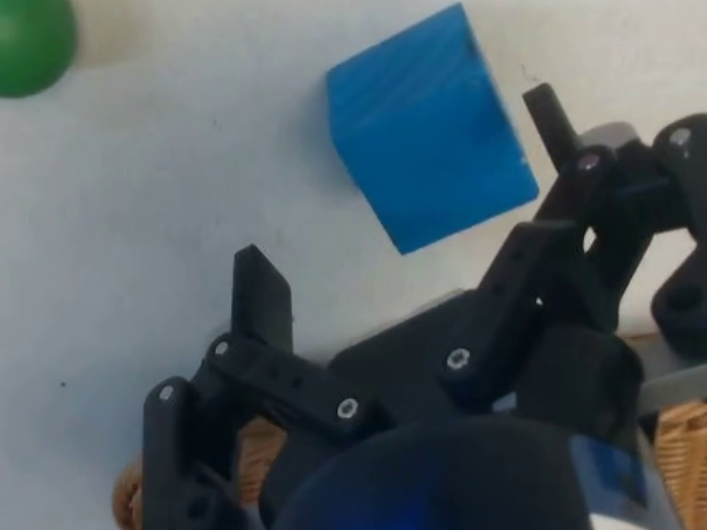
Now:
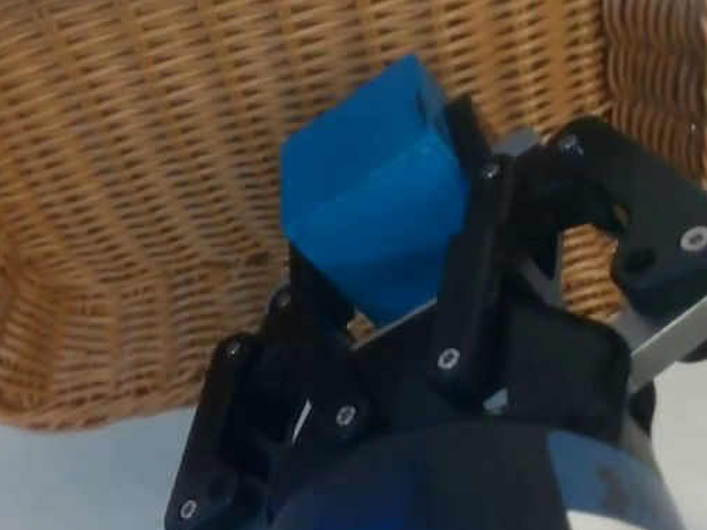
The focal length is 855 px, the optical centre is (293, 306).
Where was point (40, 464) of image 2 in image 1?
out of view
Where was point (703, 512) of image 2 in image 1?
out of view
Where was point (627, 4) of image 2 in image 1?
out of view
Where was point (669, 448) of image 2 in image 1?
out of view
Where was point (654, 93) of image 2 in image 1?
out of view
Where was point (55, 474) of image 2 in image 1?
out of view
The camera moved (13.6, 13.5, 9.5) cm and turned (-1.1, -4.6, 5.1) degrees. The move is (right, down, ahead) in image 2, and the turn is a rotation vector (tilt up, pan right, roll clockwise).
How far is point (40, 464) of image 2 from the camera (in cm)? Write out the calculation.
Same point in image 1: out of view, so can't triangulate
Estimated depth ~ 46.8 cm
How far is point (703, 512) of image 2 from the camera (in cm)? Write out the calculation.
Same point in image 1: out of view, so can't triangulate
Estimated depth ~ 48.3 cm
